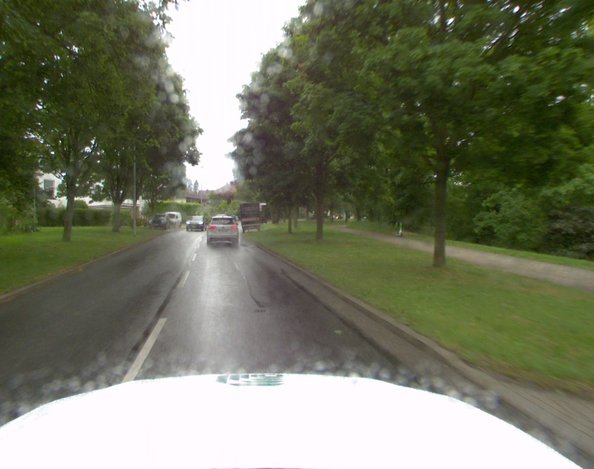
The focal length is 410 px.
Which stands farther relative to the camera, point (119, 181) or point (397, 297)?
point (119, 181)

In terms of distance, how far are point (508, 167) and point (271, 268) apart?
6578 millimetres

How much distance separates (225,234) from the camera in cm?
2214

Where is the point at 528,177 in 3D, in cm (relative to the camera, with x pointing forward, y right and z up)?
(977, 497, 127)

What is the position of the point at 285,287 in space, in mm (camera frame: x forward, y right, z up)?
(9178, -316, -1135)

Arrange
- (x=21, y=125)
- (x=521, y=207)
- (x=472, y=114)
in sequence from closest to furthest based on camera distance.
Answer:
1. (x=472, y=114)
2. (x=21, y=125)
3. (x=521, y=207)

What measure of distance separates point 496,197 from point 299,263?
20.1m

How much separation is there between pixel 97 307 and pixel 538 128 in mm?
8999

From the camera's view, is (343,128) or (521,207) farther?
(521,207)

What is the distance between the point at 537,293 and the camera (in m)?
7.86

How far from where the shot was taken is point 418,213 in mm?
33375

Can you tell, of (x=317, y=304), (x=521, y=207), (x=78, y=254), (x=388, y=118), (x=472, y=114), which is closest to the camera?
(x=317, y=304)

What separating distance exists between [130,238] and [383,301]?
2070 centimetres

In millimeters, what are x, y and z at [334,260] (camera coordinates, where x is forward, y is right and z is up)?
(13208, 1047, -783)

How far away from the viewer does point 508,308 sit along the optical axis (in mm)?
6456

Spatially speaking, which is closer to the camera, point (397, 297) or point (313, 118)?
point (397, 297)

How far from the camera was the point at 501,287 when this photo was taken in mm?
8425

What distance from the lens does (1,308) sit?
22.1 ft

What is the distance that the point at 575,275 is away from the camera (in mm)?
12276

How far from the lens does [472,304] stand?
21.7 ft

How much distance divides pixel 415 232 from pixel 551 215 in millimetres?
9771

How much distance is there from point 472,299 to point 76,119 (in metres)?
10.7

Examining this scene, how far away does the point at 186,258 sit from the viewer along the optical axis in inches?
617
